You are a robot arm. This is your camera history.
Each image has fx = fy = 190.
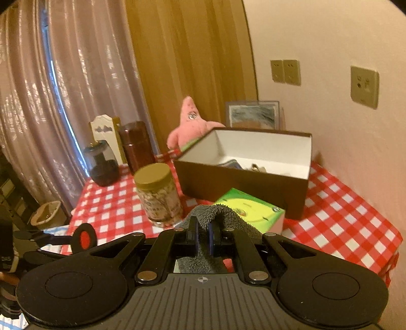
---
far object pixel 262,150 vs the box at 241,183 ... pixel 262,150
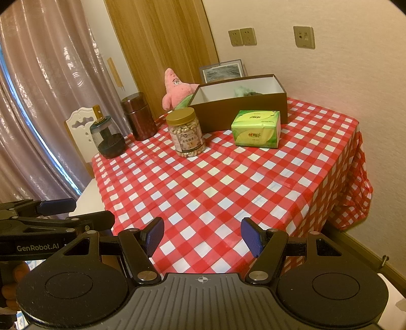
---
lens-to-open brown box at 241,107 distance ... 59.6 centimeters
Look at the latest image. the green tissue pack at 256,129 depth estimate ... 50.6 centimeters
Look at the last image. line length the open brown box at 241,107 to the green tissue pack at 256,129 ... 13.6 centimeters
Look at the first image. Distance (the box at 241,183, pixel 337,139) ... 33.3 centimeters
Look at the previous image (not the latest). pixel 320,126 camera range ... 50.8 centimeters
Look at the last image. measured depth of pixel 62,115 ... 123.2 centimeters
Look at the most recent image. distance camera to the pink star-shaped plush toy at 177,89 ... 80.6 centimeters
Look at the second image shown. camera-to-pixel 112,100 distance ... 144.3 centimeters
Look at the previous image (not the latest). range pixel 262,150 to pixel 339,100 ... 31.1 centimeters
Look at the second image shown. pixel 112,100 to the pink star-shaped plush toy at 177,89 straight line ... 96.3 centimeters
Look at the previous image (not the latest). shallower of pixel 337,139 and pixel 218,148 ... pixel 337,139
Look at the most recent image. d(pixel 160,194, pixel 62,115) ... 140.3 centimeters
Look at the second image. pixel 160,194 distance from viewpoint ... 51.7 centimeters
